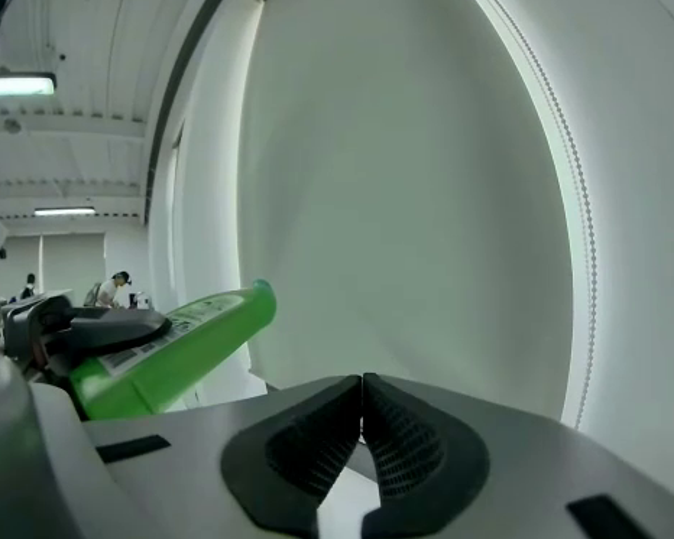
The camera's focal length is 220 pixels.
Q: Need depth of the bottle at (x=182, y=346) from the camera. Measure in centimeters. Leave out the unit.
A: 15
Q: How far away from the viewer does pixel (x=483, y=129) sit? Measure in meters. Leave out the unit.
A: 0.21
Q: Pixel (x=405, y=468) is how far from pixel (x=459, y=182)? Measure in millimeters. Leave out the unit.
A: 284
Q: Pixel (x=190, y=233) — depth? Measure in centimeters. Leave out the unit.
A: 63
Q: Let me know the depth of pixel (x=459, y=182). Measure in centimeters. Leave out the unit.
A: 24
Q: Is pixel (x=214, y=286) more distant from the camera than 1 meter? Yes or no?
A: no
